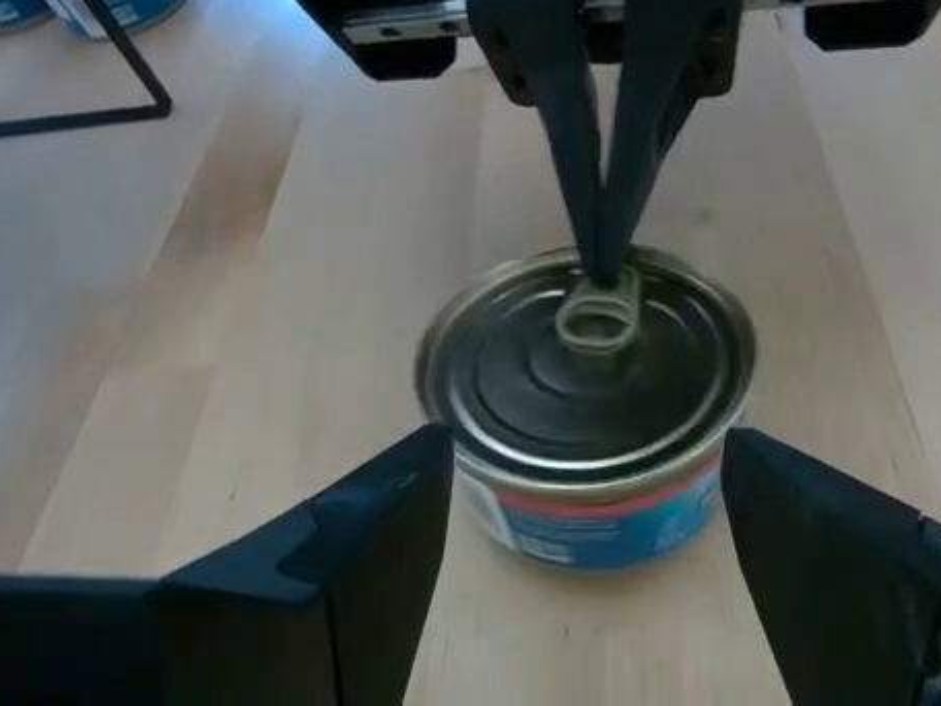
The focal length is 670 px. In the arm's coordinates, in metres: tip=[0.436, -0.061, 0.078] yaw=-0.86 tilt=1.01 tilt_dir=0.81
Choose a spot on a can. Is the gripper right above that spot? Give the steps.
Can: at (589, 426)
Going straight down, the gripper lands at: (618, 607)
Error right in the image ≈ -0.002 m
Error up in the image ≈ 0.028 m
Image right, in the arm's axes = (cos(yaw), sin(yaw)) = (cos(-0.86), sin(-0.86)) = (0.652, -0.758)
Image up, in the arm's axes = (-sin(yaw), cos(yaw)) = (0.758, 0.652)
Move = error right × image right + error up × image up = -0.002 × (0.652, -0.758) + 0.028 × (0.758, 0.652) = (0.020, 0.020) m
Goal = tip + move = (0.436, -0.061) + (0.020, 0.020) = (0.456, -0.041) m
Length of the move = √(0.020² + 0.020²) = 0.028 m
Lined up (within 0.02 m)? 0.028 ≥ 0.02, so no
